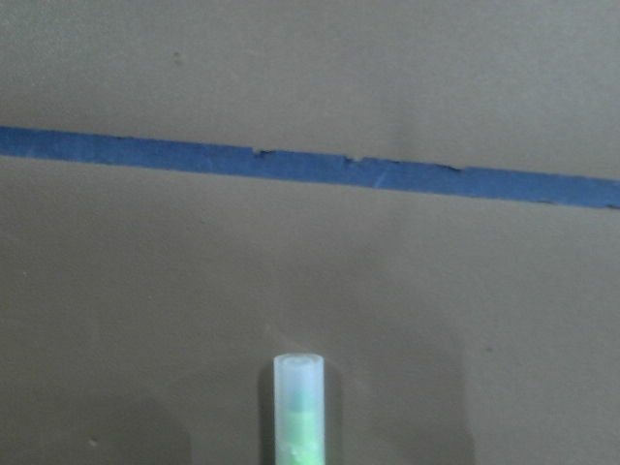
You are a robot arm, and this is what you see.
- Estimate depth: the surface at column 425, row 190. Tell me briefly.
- Depth: 5.9 in.
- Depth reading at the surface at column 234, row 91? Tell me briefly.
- 5.9 in from the camera.
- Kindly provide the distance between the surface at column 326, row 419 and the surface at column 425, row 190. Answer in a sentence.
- My estimate is 3.2 in.
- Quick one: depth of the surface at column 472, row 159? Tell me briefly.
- Roughly 5.9 in.
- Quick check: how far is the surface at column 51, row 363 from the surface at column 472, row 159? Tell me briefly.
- Best guess: 6.1 in.
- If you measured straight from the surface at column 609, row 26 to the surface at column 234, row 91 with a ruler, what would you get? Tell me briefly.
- ~5.0 in
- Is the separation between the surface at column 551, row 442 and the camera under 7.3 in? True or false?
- True.
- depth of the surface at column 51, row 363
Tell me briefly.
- 5.9 in from the camera.
